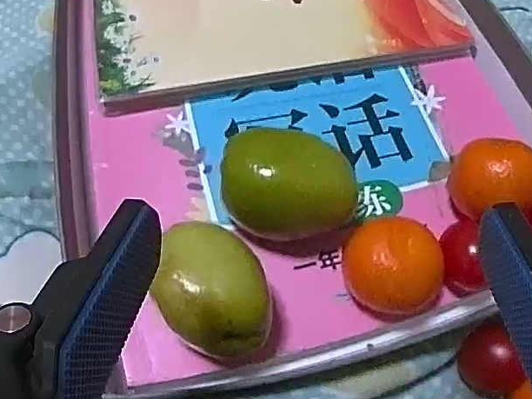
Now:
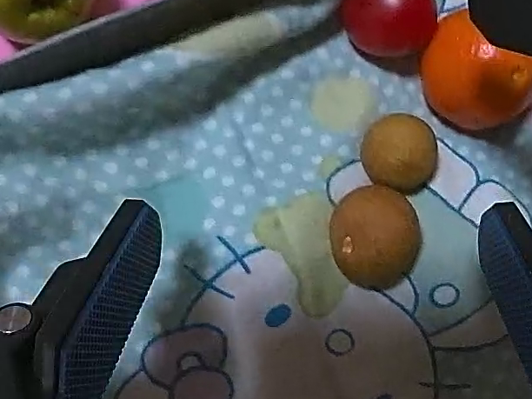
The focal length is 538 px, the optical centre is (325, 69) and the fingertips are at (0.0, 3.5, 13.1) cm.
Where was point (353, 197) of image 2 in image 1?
out of view
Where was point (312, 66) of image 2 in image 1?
[427, 392]
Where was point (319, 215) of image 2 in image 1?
out of view
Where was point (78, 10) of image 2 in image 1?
[259, 343]
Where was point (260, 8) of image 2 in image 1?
[403, 355]
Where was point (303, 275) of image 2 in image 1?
out of view
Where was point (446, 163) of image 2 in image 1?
out of view
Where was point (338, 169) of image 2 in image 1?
out of view
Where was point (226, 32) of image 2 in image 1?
[376, 377]
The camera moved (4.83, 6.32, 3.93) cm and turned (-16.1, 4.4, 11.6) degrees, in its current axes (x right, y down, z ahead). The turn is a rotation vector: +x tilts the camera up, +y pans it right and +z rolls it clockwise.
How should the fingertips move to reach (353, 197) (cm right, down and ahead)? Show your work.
Same point in image 1: out of view, so can't triangulate
Depth by eye ≈ 14.4 cm
Right of the camera = (x − centre x) × depth ÷ focal length = (353 − 325) × 14.4 ÷ 538 = 0.7 cm
Down from the camera = (y − centre y) × depth ÷ focal length = (197 − 69) × 14.4 ÷ 538 = 3.4 cm
Offset = (right, down, depth) − fingertips = (0.7, 3.4, 14.4) − (0.0, 3.5, 13.1) = (0.7, -0.1, 1.3) cm
Between the fingers? maybe
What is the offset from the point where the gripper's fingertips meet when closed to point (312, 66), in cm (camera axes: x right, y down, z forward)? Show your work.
Same point in image 1: (427, 392)
Lens distortion: too large to triangulate
Depth by eye ≈ 17.1 cm
Right of the camera = (x − centre x) × depth ÷ focal length = (312 − 325) × 17.1 ÷ 538 = -0.4 cm
Down from the camera = (y − centre y) × depth ÷ focal length = (66 − 69) × 17.1 ÷ 538 = -0.1 cm
Offset = (right, down, depth) − fingertips = (-0.4, -0.1, 17.1) − (0.0, 3.5, 13.1) = (-0.4, -3.6, 4.0) cm
Between the fingers? no
